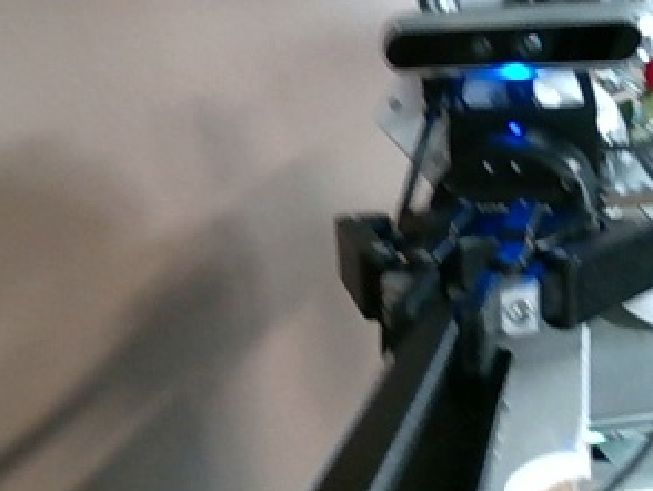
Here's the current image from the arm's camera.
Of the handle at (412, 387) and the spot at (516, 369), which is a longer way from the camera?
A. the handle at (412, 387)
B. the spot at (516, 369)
B
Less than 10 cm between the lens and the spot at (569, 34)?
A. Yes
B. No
B
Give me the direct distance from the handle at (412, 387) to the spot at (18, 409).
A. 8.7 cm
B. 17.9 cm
B
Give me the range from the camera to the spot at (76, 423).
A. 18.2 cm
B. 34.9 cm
B
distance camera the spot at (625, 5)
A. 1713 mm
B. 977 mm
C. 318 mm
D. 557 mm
C
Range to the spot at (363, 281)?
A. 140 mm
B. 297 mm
B
